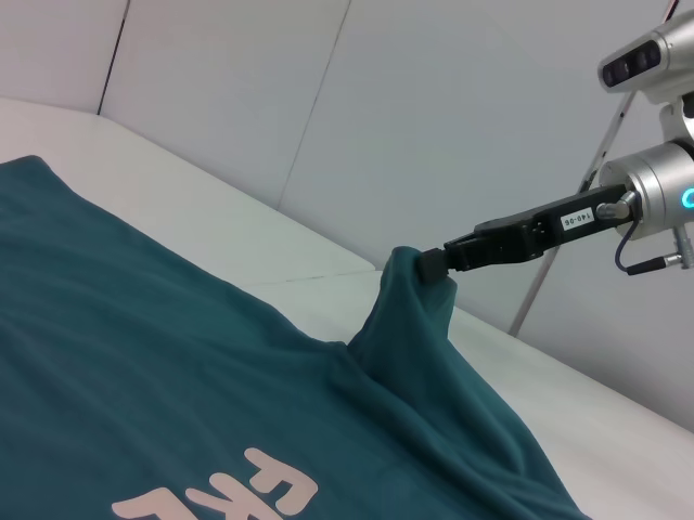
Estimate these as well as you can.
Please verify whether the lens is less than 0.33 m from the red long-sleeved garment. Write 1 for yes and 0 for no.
I can't answer that: there isn't a red long-sleeved garment in the photo.
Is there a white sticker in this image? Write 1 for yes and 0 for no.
1
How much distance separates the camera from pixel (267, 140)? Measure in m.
0.983 m
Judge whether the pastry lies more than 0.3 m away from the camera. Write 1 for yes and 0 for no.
I'd need a view that shows the pastry, and this one doesn't.
